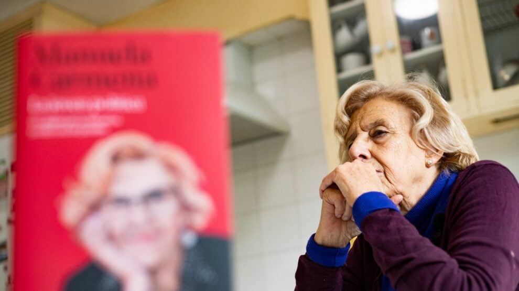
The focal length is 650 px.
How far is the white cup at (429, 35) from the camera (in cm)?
259.8
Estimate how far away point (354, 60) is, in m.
2.721
